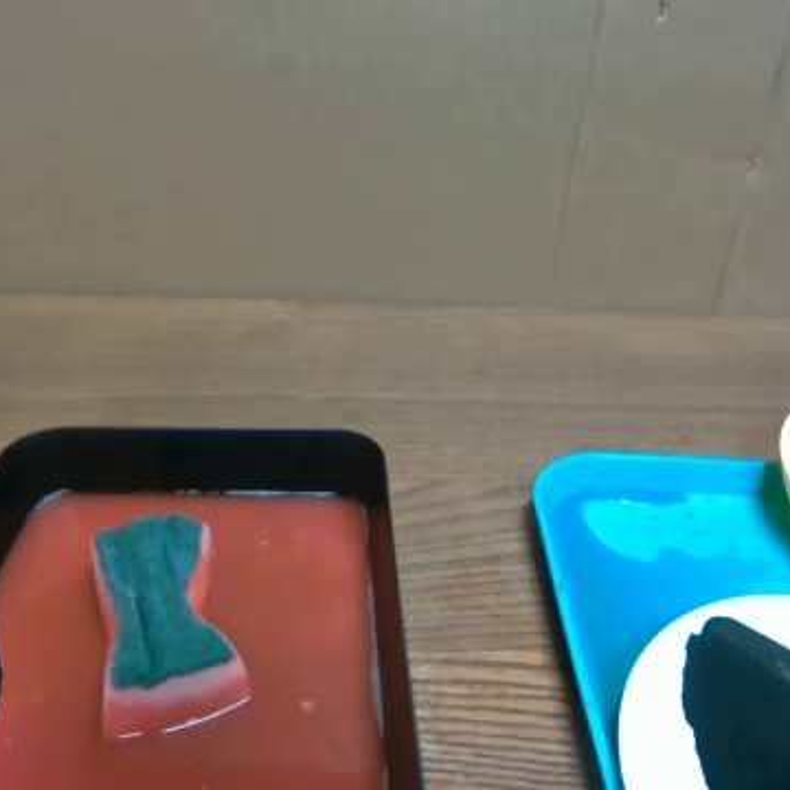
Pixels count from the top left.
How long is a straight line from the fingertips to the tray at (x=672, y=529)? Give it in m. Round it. Close to 0.32 metres.
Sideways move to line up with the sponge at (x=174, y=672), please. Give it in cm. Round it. For the sponge at (x=174, y=672): 6 centimetres left.
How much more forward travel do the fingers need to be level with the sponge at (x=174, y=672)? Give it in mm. Something like 112 millimetres.
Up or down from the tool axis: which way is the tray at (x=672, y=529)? Go down.
